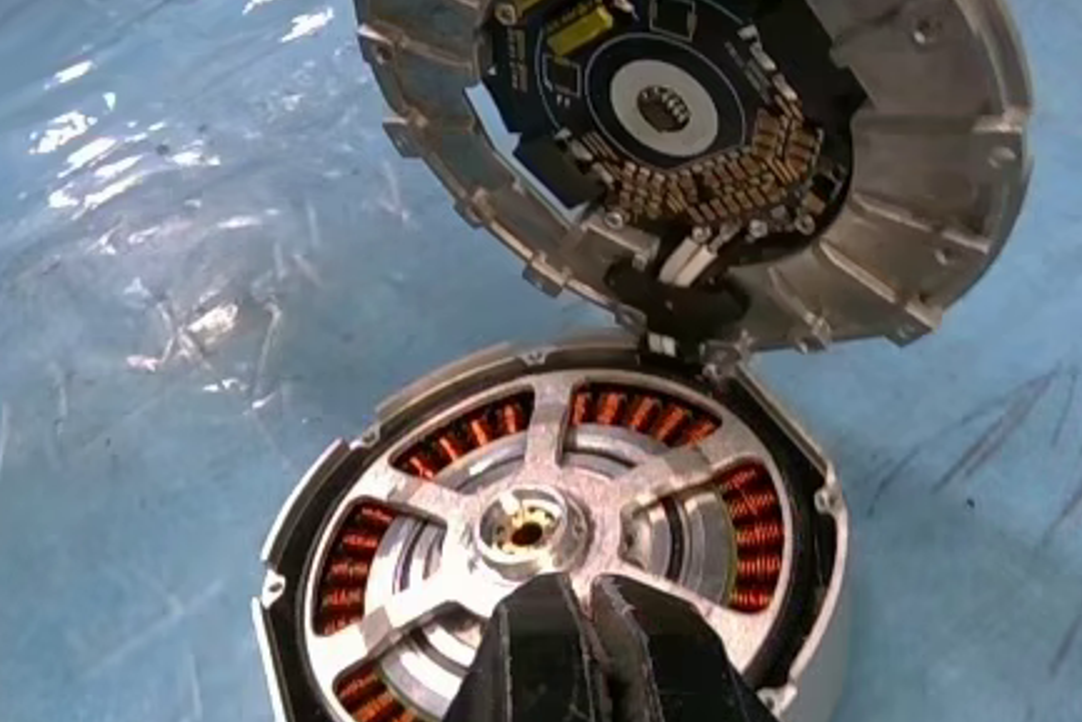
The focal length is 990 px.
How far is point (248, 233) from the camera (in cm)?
32.5
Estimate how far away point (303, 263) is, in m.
0.30
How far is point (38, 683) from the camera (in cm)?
22.1
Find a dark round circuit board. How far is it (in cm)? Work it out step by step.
Pixel: (673, 101)
Opposite edges: (488, 34), (850, 164)
Span in pixels = sqrt((850 - 488)^2 + (164 - 34)^2) = 385 px
Real span: about 5.1 cm
Depth = focal length * real span / span in pixels = 990 * 5.1 / 385 = 13.1 cm
